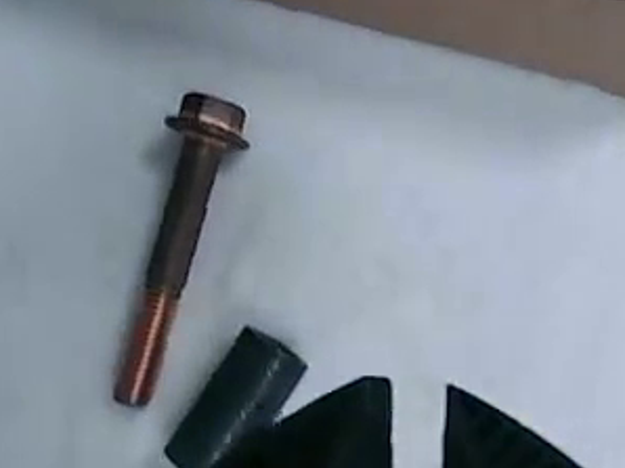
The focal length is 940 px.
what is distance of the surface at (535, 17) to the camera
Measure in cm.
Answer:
20.5 centimeters.
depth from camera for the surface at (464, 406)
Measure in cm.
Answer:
Around 13.1 centimeters.
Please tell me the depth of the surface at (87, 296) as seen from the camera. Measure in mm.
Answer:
Roughly 250 millimeters.
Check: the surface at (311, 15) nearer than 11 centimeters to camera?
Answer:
no
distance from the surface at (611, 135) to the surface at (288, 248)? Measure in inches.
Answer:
~3.4 inches
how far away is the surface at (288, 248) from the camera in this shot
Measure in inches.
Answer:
I'd estimate 9.5 inches.
